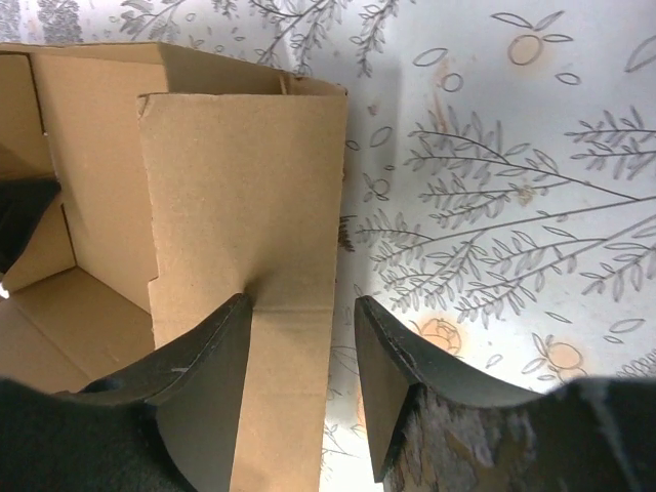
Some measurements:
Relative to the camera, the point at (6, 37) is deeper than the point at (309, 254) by 0.19 m.
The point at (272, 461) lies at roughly 0.18 m from the camera.
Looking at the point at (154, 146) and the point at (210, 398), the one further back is the point at (154, 146).
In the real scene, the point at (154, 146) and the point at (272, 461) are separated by 0.13 m, point to point.
